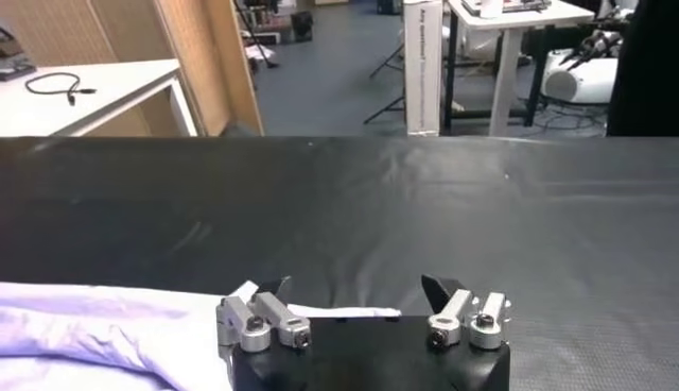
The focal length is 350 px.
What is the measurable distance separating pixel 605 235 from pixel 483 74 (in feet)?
9.93

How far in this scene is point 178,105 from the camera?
47.99 inches

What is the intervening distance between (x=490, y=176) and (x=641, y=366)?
24.3 centimetres

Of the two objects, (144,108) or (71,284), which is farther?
(144,108)

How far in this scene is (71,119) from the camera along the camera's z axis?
2.727 feet

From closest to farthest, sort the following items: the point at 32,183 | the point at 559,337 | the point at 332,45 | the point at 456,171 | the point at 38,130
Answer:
the point at 559,337 → the point at 456,171 → the point at 32,183 → the point at 38,130 → the point at 332,45

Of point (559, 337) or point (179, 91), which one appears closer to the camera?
point (559, 337)

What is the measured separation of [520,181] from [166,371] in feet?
1.35

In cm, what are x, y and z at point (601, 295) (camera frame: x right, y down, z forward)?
(21.6, 7.8, 28.8)

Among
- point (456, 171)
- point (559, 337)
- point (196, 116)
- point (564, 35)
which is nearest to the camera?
point (559, 337)

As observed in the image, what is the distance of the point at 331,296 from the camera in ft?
1.04

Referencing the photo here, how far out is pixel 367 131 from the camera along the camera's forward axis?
2.34 meters

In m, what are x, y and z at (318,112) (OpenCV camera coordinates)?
(-0.176, -0.695, 2.723)

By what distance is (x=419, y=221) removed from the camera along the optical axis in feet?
1.26

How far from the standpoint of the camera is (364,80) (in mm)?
3207

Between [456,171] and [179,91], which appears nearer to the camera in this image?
[456,171]

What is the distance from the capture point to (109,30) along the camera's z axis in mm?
1912

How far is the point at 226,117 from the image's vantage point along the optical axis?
240.7 cm

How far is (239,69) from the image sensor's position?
7.174 ft

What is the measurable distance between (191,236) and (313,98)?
2.73 meters

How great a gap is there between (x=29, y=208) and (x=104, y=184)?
0.10 m

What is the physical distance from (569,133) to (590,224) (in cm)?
202.6

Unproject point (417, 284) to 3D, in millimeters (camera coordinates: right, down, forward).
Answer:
(69, 75, 317)
